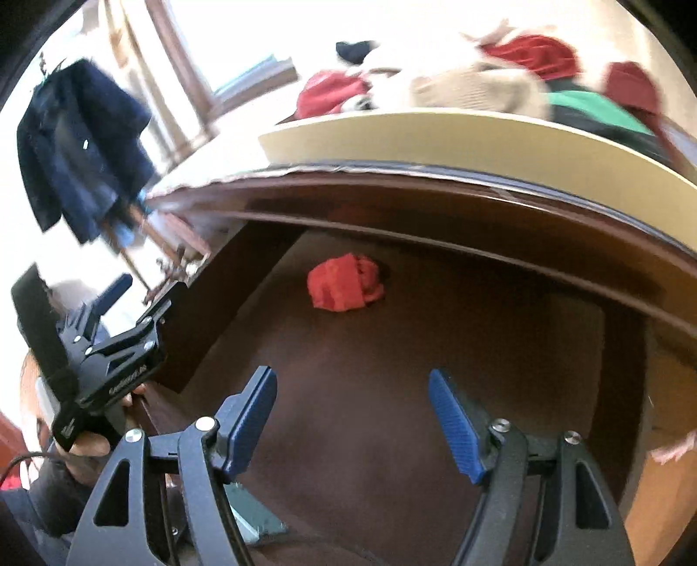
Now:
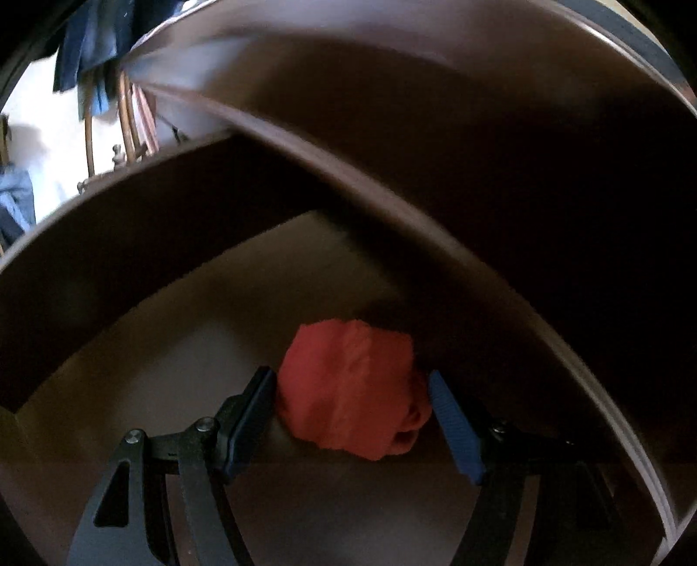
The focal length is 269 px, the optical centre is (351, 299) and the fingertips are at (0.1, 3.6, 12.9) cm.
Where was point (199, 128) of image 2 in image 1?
[228, 222]
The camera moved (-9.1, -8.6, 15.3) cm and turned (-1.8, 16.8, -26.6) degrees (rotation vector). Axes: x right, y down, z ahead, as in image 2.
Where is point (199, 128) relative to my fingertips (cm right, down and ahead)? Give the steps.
Same point in image 1: (228, 222)
Lens distortion: too large to triangulate
Estimated depth: about 15.9 cm
Right of the camera: about -12.4 cm
Down from the camera: about -13.9 cm
From the fingertips = (right, down, depth) - fingertips = (-12.4, -13.9, 15.9) - (0.1, 3.6, 12.9) = (-12.5, -17.5, 3.0) cm
Between the fingers? no
